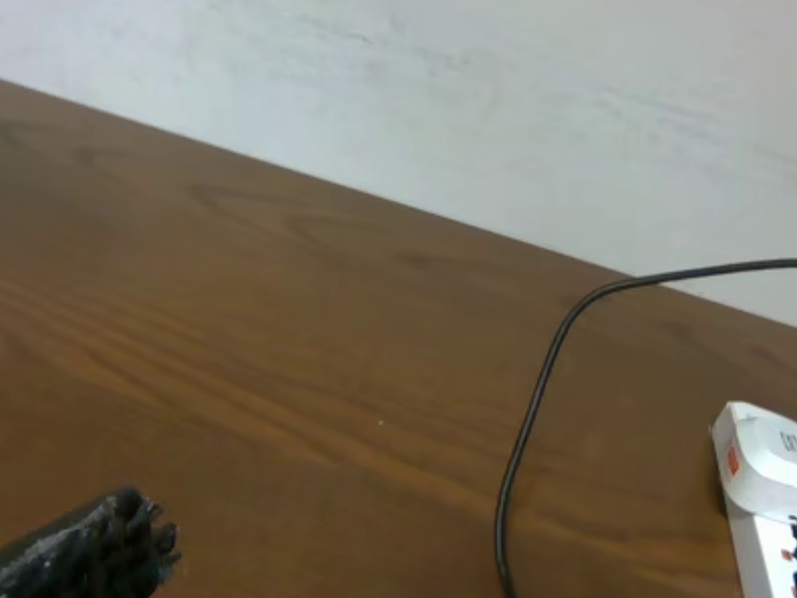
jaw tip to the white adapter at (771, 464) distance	27.9 cm
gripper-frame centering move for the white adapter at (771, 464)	15.0 cm to the right; 13.5 cm down
